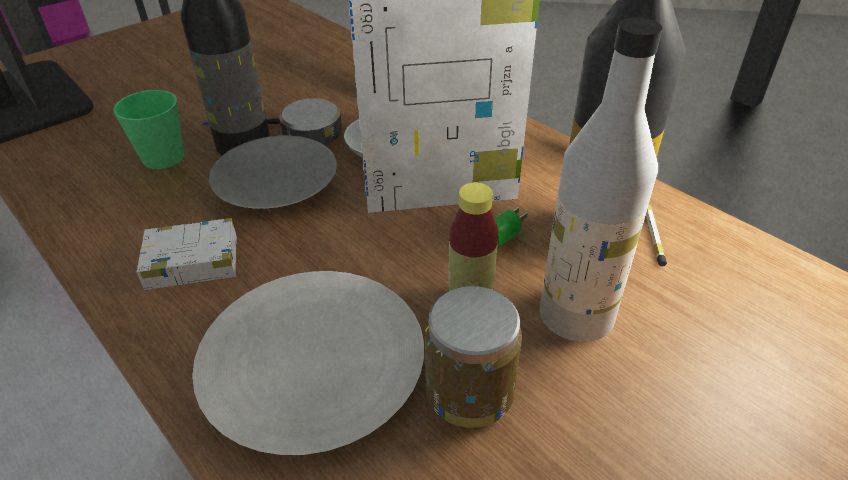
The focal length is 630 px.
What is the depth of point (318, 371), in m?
0.59
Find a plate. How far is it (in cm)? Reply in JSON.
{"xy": [308, 363], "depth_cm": 59.7}
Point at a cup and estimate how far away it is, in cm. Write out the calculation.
Position in the image: (154, 131)
Edge pixels: (142, 91), (155, 168)
Size in the image = sqrt((155 - 142)^2 + (168 - 91)^2) = 78 px
Physical size ≈ 10.4 cm
Distance = focal length * physical size / size in the image = 630 * 10.4 / 78 = 84.0 cm
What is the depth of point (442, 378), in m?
0.51
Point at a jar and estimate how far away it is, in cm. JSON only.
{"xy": [472, 356], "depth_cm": 48.2}
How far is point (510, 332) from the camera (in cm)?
49.4
